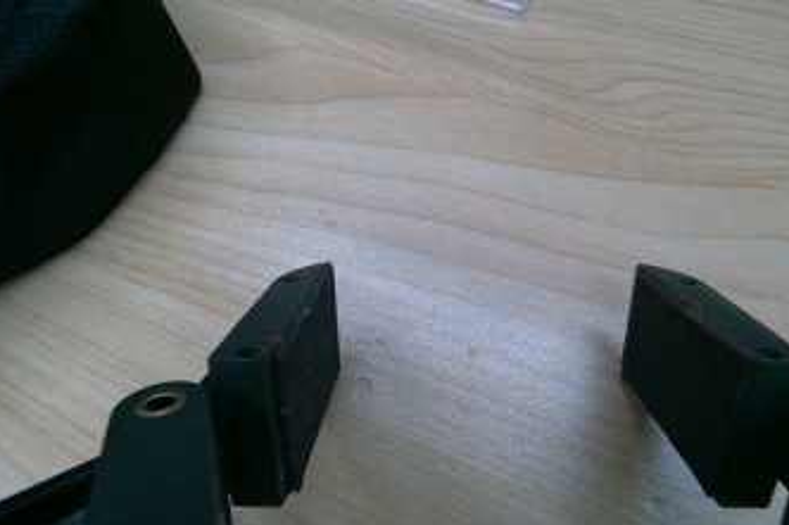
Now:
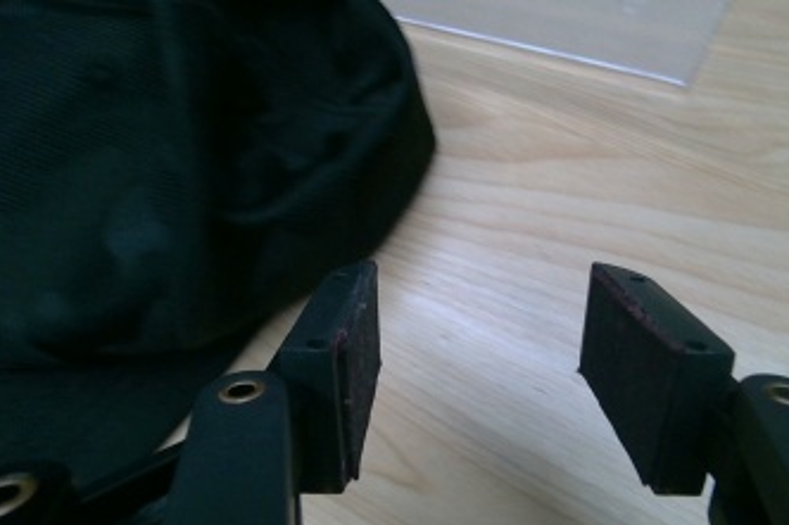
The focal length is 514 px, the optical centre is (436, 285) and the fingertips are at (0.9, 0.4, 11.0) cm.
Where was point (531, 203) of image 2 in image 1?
[319, 156]
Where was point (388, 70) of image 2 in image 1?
out of view
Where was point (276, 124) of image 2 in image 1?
out of view
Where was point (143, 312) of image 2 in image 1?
out of view
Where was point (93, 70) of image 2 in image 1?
out of view
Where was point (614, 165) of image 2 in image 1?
[429, 105]
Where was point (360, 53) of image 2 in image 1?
out of view
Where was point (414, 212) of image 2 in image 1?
[161, 174]
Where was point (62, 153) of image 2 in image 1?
out of view
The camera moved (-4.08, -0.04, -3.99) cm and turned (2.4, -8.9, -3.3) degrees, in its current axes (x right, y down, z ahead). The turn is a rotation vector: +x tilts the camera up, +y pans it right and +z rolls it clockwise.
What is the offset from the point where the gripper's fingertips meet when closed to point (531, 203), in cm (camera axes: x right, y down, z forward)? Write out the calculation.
In image 1: (319, 156)
Lens distortion: small
Corrected for the turn = (319, 156) rotated by (-2.4, 8.9, 3.3) degrees = (408, 177)
Disparity in x = 408 - 531 = -123 px
Pixels from centre = 408 - 436 = -28 px
Depth = (focal length * move right - pixels from centre * move ahead) / disparity = (514 * (-4.08) - (-28) * (-3.99)) / (-123) = (-2097.12 - 111.72) / (-123) = -2208.84 / (-123) = 18.0 cm
Right of the camera = (x - centre x) * depth / focal length = (531 - 436) * 18.0 / 514 = 3.3 cm
Down from the camera = (y - centre y) * depth / focal length = (203 - 285) * 18.0 / 514 = -2.9 cm
Offset = (right, down, depth) - fingertips = (3.3, -2.9, 18.0) - (0.9, 0.4, 11.0) = (2.4, -3.3, 7.0) cm
Would the fingertips close on that exact spot? no
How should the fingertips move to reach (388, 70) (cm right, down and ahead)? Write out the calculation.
In image 1: out of view, so can't triangulate
Depth by eye ~ 16.0 cm
Right of the camera = (x - centre x) * depth / focal length = (388 - 436) * 16.0 / 514 = -1.5 cm
Down from the camera = (y - centre y) * depth / focal length = (70 - 285) * 16.0 / 514 = -6.7 cm
Offset = (right, down, depth) - fingertips = (-1.5, -6.7, 16.0) - (0.9, 0.4, 11.0) = (-2.4, -7.1, 5.0) cm
Would the fingertips close on that exact spot? no
